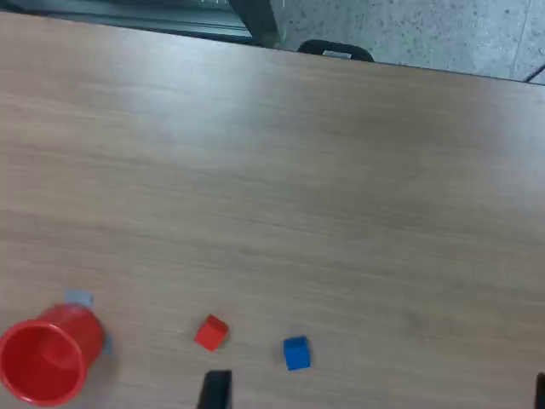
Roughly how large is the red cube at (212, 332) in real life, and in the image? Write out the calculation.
Actual size ≈ 3.4 cm
Edges: (203, 347), (220, 320)
Apparent size = √((220 − 203)² + (347 − 320)²) = 32 px
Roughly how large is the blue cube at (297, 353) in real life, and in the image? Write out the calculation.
Actual size ≈ 3.4 cm
Edges: (294, 337), (300, 369)
Apparent size = √((300 − 294)² + (369 − 337)²) = 33 px
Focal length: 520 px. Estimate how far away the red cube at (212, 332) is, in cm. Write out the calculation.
Distance = focal length × actual size / apparent size = 520 × 3.4 / 32 = 55.2 cm
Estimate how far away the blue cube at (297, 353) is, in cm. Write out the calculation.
Distance = focal length × actual size / apparent size = 520 × 3.4 / 33 = 53.6 cm
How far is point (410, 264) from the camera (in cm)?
56.6
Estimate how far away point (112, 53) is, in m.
0.543
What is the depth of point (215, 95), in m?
0.545
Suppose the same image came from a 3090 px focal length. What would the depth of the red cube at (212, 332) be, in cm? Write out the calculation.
Distance = focal length × actual size / apparent size = 3090 × 3.4 / 32 = 328.3 cm
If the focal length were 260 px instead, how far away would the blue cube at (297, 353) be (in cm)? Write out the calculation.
Distance = focal length × actual size / apparent size = 260 × 3.4 / 33 = 26.8 cm
